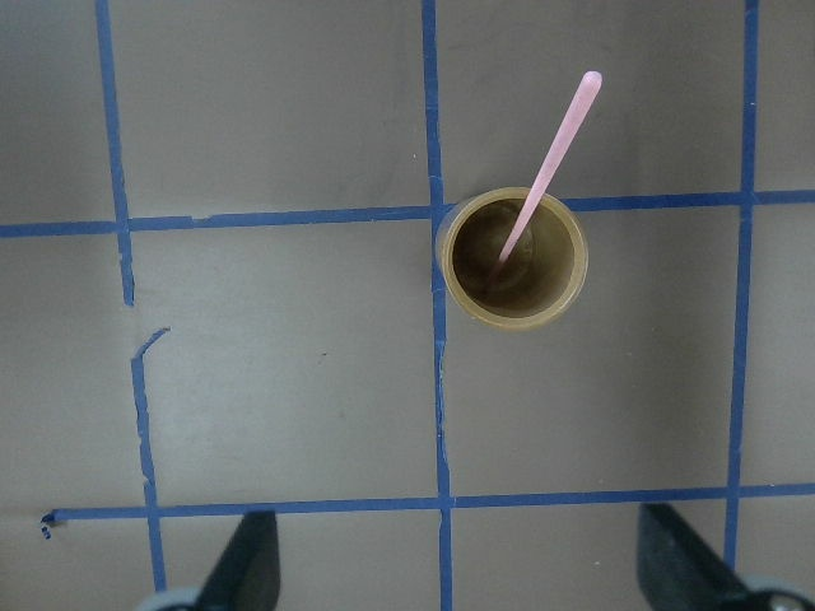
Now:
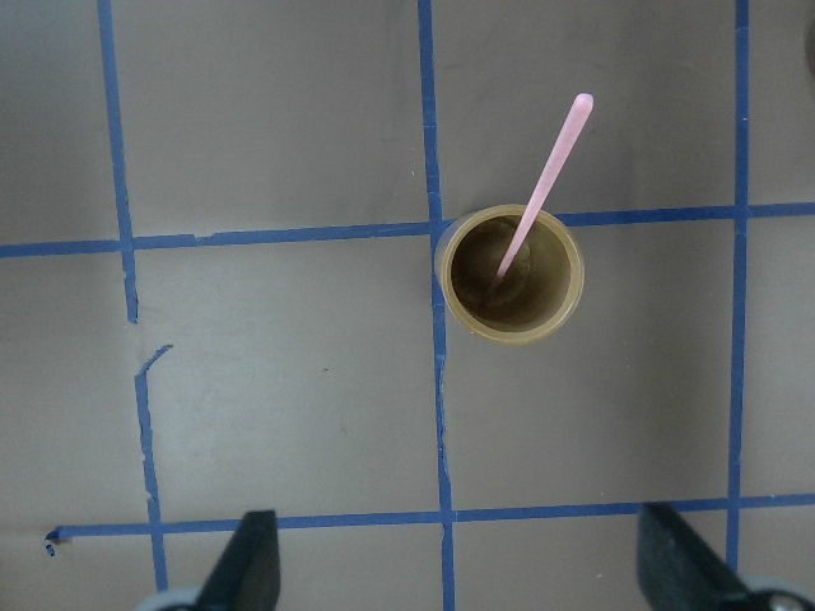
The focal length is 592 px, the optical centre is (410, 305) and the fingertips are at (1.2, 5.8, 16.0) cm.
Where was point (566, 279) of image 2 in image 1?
[569, 264]
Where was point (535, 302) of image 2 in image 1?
[537, 287]
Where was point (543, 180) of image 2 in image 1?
[548, 162]
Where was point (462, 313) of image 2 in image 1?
[464, 298]
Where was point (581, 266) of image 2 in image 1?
[585, 252]
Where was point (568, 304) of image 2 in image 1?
[571, 290]
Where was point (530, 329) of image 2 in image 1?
[531, 314]
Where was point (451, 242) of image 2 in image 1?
[452, 226]
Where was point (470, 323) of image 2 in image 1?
[471, 309]
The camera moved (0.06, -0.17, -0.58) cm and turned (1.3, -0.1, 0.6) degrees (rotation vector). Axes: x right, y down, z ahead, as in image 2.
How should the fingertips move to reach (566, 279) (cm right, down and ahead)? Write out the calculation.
In image 1: (569, 264)
Lens distortion: small
With the camera's turn undone = (569, 264) rotated by (-1.3, 0.1, -0.6) degrees = (570, 276)
Shift in x = 570 - 566 = 4 px, too small to triangulate
Depth: about 35.5 cm
Right of the camera = (x - centre x) * depth / focal length = (566 - 410) * 35.5 / 592 = 9.4 cm
Down from the camera = (y - centre y) * depth / focal length = (279 - 305) * 35.5 / 592 = -1.6 cm
Offset = (right, down, depth) - fingertips = (9.4, -1.6, 35.5) - (1.2, 5.8, 16.0) = (8.2, -7.4, 19.5) cm
Between the fingers? no
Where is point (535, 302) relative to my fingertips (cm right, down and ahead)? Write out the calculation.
In image 1: (537, 287)
Lens distortion: small
With the camera's turn undone = (537, 287) rotated by (-1.3, 0.1, -0.6) degrees = (538, 299)
Shift in x = 538 - 535 = 3 px, too small to triangulate
Depth: about 40.5 cm
Right of the camera = (x - centre x) * depth / focal length = (535 - 410) * 40.5 / 592 = 8.6 cm
Down from the camera = (y - centre y) * depth / focal length = (302 - 305) * 40.5 / 592 = -0.2 cm
Offset = (right, down, depth) - fingertips = (8.6, -0.2, 40.5) - (1.2, 5.8, 16.0) = (7.4, -6.0, 24.5) cm
Between the fingers? no
